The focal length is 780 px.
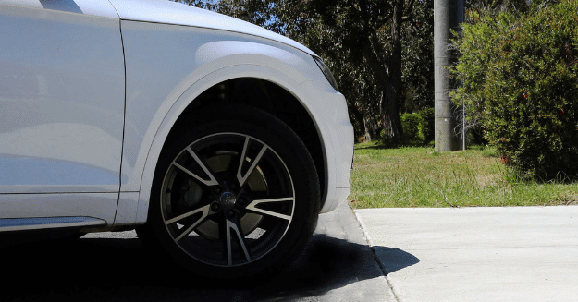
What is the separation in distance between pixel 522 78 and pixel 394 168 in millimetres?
3734

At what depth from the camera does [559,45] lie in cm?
780

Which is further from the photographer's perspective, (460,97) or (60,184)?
(460,97)

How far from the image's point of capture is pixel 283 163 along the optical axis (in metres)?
3.71

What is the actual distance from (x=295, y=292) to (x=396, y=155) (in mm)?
12593

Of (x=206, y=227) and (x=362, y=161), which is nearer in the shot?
(x=206, y=227)

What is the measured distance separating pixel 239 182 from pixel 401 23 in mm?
23319

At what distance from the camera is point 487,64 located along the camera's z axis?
27.8 ft

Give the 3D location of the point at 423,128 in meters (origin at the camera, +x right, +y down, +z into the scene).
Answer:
(5.23, -0.87, 30.16)

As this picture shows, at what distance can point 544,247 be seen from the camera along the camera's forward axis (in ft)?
14.0

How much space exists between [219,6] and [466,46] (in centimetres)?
2338

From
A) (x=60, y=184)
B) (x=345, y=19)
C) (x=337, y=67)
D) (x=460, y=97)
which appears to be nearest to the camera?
(x=60, y=184)

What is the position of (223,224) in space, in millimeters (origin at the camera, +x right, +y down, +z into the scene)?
(-305, 347, 3652)

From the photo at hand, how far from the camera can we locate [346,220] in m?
5.67

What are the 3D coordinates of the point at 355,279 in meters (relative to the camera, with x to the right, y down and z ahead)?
(0.33, 0.63, 3.79)

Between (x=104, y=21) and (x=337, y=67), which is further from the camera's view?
(x=337, y=67)

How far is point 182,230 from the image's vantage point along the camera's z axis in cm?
364

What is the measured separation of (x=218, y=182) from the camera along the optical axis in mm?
3642

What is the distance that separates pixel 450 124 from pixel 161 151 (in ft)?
38.4

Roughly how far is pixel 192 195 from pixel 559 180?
539 centimetres

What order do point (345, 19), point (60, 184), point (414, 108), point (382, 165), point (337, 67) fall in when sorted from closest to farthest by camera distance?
1. point (60, 184)
2. point (382, 165)
3. point (345, 19)
4. point (337, 67)
5. point (414, 108)

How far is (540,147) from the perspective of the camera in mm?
7925

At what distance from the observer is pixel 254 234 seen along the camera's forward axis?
4805mm
